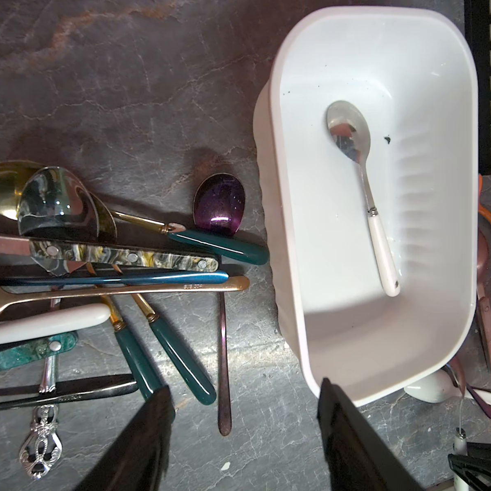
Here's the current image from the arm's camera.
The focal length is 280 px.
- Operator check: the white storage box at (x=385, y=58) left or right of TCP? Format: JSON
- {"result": "right"}
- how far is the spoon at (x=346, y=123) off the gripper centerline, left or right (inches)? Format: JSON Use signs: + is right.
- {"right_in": 3.3}
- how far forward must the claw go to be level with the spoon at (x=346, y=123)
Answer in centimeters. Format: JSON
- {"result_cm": 18.9}
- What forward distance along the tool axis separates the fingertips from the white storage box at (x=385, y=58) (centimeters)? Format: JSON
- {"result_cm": 19.4}
